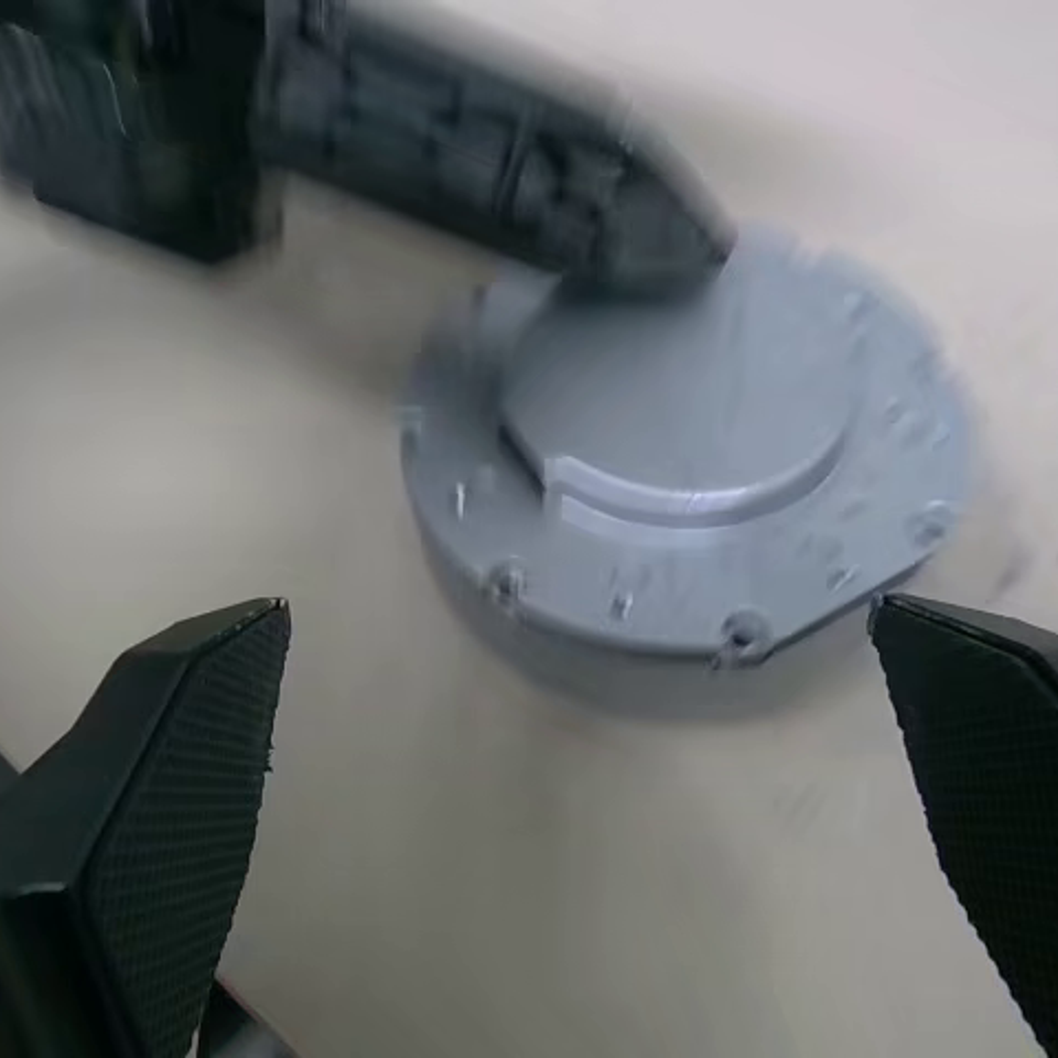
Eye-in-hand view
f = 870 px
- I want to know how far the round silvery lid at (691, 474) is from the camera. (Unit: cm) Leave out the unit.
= 13.5
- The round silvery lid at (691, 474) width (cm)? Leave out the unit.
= 9.1
